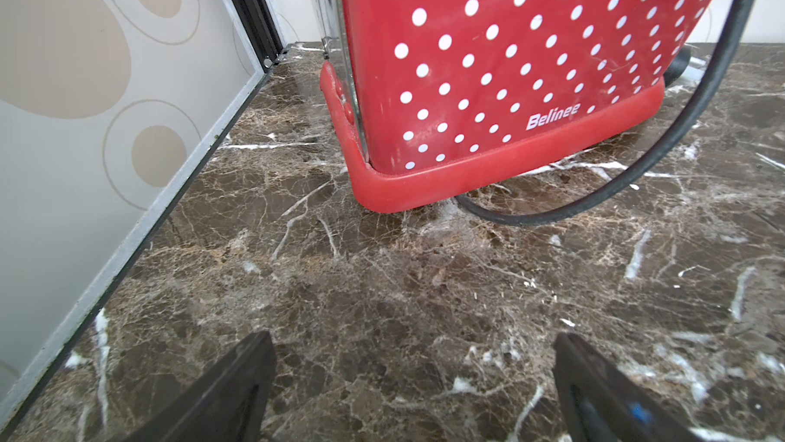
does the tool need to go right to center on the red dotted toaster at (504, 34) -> yep
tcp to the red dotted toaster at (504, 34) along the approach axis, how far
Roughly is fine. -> 0.09 metres
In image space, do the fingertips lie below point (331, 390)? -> nope
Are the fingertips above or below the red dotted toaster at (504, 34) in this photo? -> below
